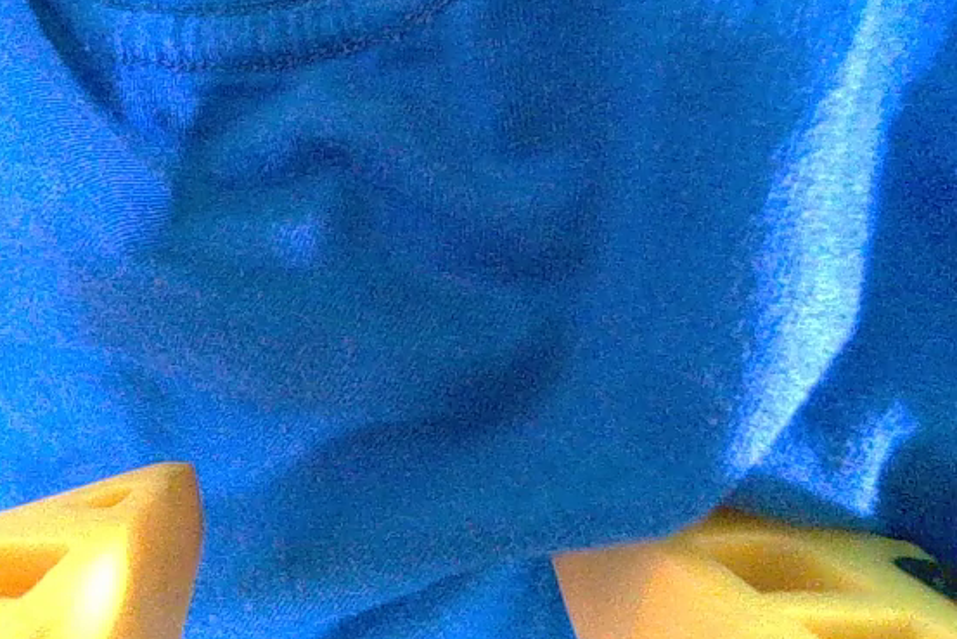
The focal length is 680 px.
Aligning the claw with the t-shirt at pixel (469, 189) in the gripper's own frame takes 8 millimetres right and 40 millimetres up.
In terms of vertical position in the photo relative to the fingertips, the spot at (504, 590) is further down.
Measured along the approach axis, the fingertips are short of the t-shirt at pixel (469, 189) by 14 millimetres.
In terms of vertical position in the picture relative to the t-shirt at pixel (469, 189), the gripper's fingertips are further down.
